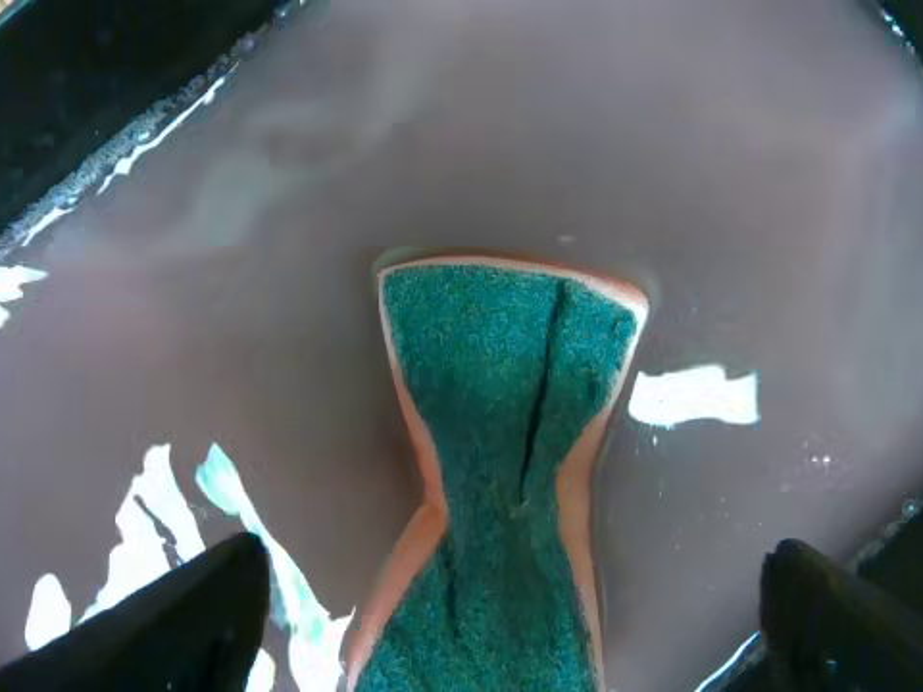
**What distance separates the sponge from the camera? (in cm)**
Roughly 11.1 centimeters.

**Going by the picture from the wrist, should the gripper shift up or shift down to point at the sponge?**
The answer is up.

